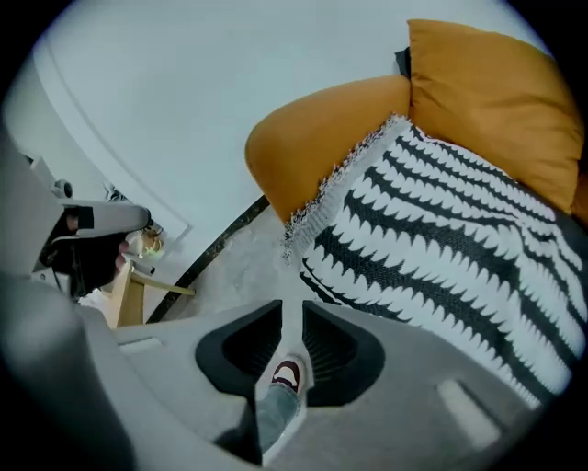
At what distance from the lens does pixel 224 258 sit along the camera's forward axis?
0.830m

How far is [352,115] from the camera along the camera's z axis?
14.4 cm

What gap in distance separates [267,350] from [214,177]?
2.653 ft

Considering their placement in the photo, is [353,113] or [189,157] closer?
[353,113]

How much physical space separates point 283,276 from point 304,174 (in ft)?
1.770

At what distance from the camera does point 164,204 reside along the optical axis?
55.3 centimetres

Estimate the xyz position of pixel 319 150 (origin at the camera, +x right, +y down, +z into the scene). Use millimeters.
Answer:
(31, -92, 141)

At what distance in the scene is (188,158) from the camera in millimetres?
545

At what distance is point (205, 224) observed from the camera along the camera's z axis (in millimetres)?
740

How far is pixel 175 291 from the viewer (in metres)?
0.662

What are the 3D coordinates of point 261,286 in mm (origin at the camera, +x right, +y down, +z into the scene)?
(-146, 259, 625)

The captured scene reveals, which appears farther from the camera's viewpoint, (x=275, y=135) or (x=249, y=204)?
(x=249, y=204)

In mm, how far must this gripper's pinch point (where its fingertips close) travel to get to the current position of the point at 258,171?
132

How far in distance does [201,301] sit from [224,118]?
104.5 cm

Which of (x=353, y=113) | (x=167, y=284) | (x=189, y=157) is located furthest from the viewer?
(x=167, y=284)

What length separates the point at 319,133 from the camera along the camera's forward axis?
13.4cm

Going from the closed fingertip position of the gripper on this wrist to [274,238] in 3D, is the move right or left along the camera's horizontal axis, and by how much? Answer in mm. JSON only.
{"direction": "left", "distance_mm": 93}

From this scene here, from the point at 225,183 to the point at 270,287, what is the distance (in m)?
0.611

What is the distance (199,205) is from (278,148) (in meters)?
0.745

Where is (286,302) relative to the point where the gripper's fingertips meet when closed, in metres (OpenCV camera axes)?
(-0.018, 0.238, 0.430)

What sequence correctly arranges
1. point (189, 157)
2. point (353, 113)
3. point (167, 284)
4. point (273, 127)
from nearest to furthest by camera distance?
point (273, 127)
point (353, 113)
point (189, 157)
point (167, 284)

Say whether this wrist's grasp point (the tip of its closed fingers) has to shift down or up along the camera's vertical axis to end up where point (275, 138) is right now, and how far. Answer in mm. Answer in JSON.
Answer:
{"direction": "up", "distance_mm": 148}

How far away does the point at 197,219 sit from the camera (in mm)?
701

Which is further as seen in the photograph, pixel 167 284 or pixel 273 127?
pixel 167 284

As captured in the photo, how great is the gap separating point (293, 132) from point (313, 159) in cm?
3.6

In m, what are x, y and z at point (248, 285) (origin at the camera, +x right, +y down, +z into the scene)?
(-0.219, 0.270, 0.654)

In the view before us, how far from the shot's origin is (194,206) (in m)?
0.662
